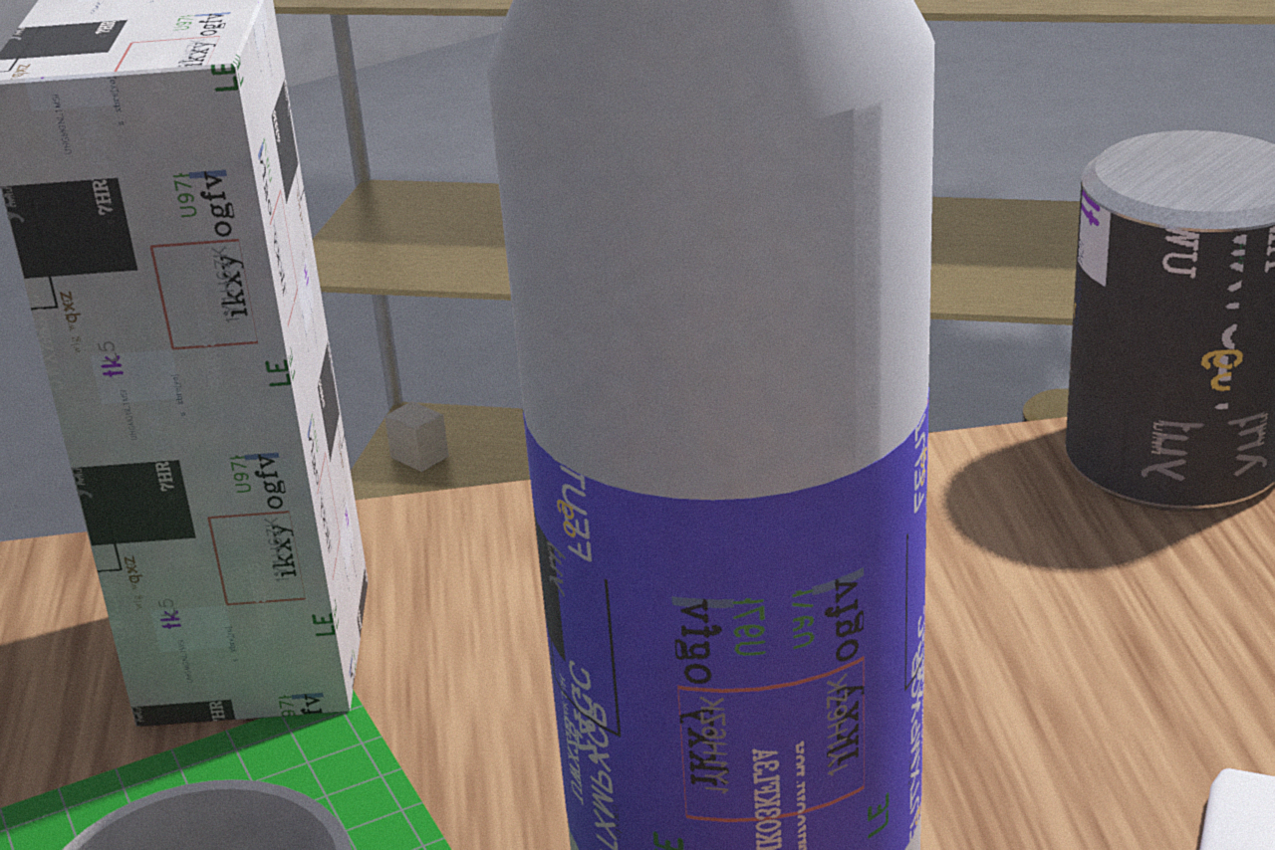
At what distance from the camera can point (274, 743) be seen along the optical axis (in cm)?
56.1

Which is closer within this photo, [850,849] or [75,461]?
[850,849]

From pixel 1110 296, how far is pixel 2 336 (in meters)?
2.34

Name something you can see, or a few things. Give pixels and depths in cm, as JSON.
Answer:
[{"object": "can", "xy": [1175, 321], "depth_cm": 59.8}]

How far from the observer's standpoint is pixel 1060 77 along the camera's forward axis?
10.867ft

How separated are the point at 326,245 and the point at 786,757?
1340 mm

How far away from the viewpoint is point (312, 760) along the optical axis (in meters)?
0.55

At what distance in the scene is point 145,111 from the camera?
1.551 ft

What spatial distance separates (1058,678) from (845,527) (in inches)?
8.06

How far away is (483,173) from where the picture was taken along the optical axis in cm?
309.9

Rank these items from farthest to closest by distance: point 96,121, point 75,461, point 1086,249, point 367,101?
point 367,101
point 1086,249
point 75,461
point 96,121

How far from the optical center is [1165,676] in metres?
0.56

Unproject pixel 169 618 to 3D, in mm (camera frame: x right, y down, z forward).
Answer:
(-136, 56, 551)

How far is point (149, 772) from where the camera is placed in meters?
0.55

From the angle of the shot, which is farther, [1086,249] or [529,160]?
[1086,249]

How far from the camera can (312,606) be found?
0.55m

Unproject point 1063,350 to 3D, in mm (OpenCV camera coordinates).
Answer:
(554, -97, 2465)

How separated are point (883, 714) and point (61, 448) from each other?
214.0 centimetres
